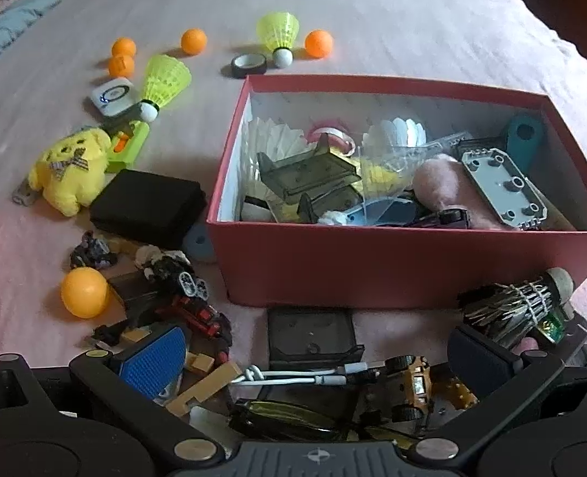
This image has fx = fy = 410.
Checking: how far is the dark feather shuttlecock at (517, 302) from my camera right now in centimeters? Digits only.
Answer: 22.7
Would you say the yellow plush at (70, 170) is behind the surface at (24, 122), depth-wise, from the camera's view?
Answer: no
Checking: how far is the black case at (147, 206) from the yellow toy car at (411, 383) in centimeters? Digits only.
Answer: 24.8
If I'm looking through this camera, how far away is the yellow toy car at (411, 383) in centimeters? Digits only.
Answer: 20.6
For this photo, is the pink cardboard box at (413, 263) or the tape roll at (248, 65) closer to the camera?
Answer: pink cardboard box
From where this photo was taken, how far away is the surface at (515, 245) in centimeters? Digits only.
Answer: 22.4
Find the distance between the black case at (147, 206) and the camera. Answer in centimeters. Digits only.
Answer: 33.1
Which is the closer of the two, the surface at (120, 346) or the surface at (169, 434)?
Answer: surface at (169, 434)
